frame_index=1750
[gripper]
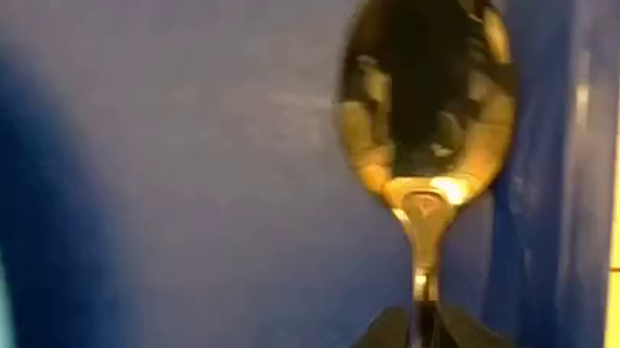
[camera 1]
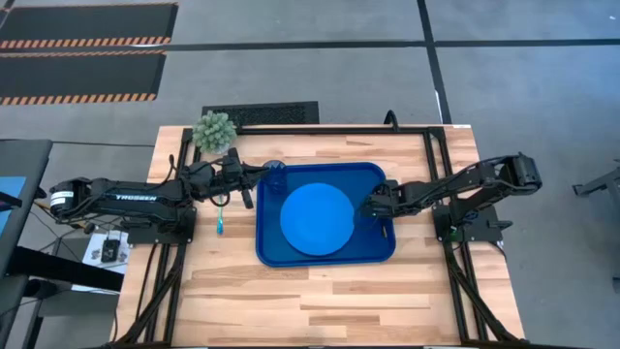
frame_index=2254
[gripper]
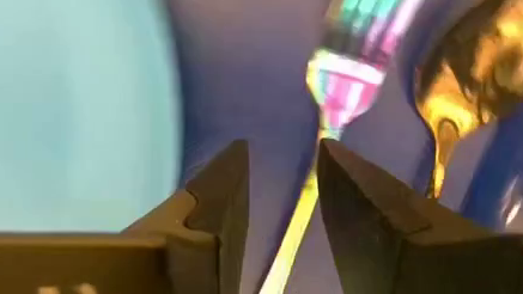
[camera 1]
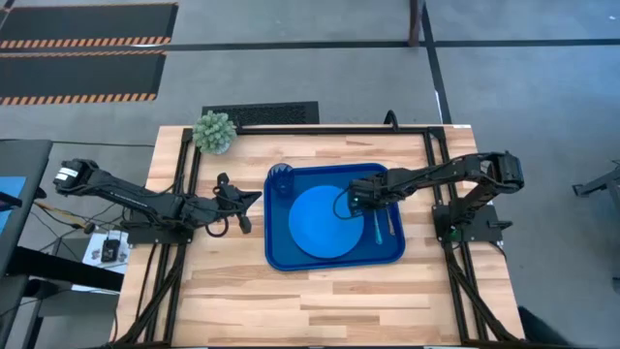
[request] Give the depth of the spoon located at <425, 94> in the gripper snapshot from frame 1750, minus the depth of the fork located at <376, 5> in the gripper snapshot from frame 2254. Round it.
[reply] -3 cm
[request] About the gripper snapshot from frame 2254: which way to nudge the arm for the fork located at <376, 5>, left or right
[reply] right
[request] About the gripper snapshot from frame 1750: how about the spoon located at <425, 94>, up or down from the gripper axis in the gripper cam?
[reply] up
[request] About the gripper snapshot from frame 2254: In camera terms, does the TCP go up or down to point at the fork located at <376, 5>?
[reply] up
